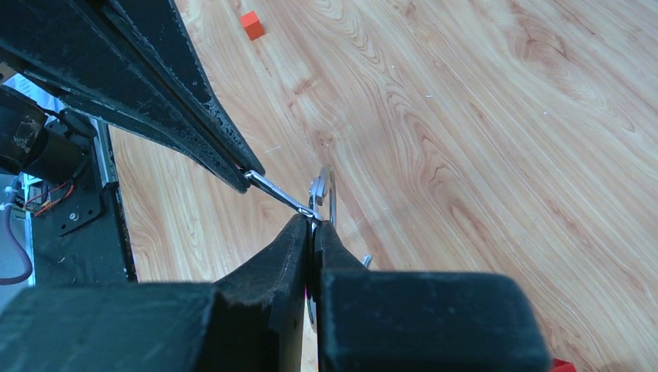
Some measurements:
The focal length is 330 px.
What is the forward (approach-axis) distance from the jaw tips to the small orange block? [inches]
16.0 inches

Is the small orange block left or right of the gripper, and by how much? [inches]
Left 4.1 inches

